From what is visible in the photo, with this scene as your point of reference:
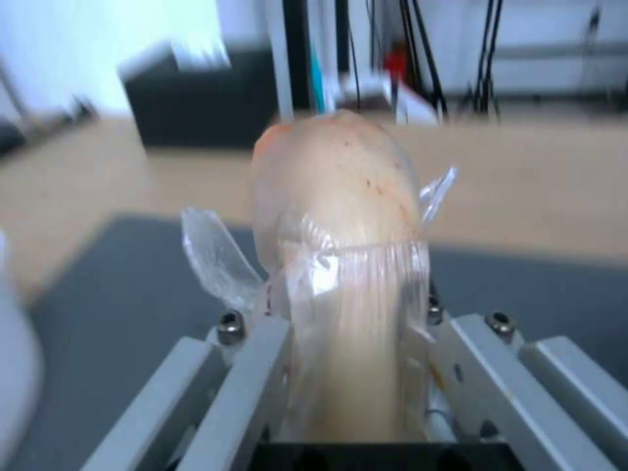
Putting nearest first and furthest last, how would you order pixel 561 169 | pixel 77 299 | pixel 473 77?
1. pixel 77 299
2. pixel 561 169
3. pixel 473 77

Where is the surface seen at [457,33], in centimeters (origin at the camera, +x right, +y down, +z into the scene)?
(107.6, -114.6, 243.1)

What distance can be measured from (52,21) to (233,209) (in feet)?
1.697

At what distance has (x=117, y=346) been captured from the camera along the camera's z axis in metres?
0.278

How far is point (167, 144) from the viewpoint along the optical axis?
1.655 ft

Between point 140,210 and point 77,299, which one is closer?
point 77,299

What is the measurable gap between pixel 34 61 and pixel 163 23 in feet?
1.087

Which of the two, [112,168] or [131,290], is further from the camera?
[112,168]

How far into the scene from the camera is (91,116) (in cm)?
65.6

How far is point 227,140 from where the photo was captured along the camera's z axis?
477mm

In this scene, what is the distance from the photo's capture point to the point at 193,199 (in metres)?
0.423

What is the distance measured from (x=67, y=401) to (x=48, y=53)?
62.8 cm

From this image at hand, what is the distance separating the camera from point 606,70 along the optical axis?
7.499 ft

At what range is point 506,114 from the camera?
93.38 inches

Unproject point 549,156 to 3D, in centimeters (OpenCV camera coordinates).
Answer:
(30.4, -7.6, 41.5)

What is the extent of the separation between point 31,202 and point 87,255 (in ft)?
0.599

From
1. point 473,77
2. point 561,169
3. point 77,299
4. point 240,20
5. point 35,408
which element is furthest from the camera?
point 473,77

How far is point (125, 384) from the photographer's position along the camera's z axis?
25.3cm

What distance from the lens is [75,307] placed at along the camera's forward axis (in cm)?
31.3

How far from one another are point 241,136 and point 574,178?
0.432 metres

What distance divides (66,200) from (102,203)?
0.063 meters

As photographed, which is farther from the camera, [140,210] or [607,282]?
[140,210]

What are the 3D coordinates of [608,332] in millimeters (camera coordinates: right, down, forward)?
(225, 58, 246)
